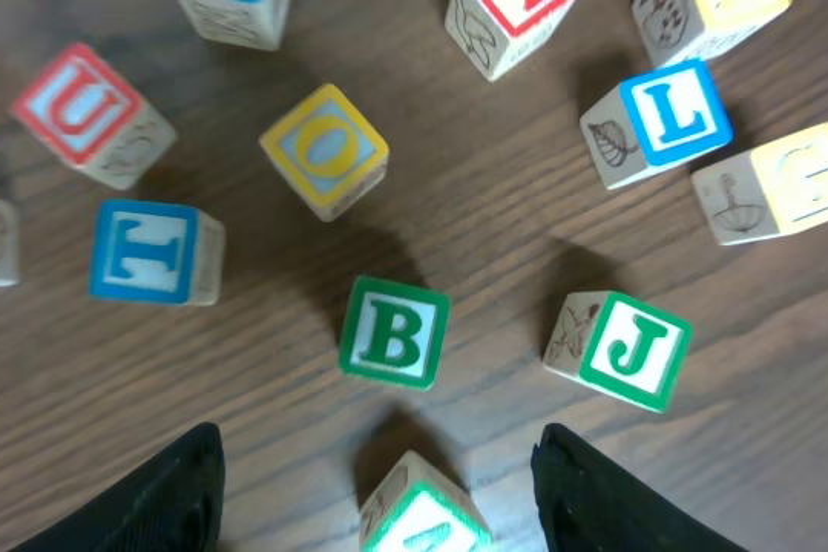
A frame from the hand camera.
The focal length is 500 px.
**Is the yellow cube at (325, 146) or the green block at (396, 321) nearer my end effector?**
The green block

**Looking at the image, how far left or right of the fingertips is the blue-bordered cube at (655, 124)?**
Right by 9.2 centimeters

**How far away from the viewer does the yellow block at (802, 163) sit?**
16.0 centimeters

**does the gripper need to shift right to line up with the yellow block at (802, 163)
Return a boolean.**
True

**What's the range from the camera to the blue-bordered cube at (655, 124)?**
16.0 centimeters

